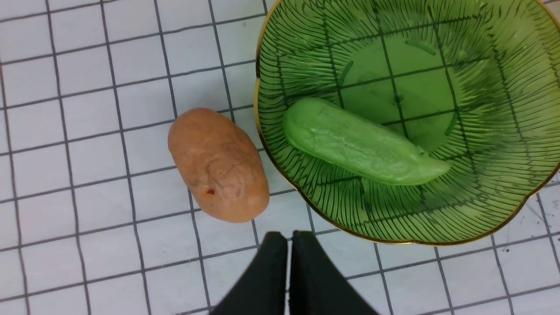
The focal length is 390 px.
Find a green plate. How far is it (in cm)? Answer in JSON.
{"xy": [440, 67], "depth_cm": 34.8}
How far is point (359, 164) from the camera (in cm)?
29.4
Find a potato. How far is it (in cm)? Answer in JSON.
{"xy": [215, 153], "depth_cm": 27.5}
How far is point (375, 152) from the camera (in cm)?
29.1
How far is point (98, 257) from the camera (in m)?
0.325
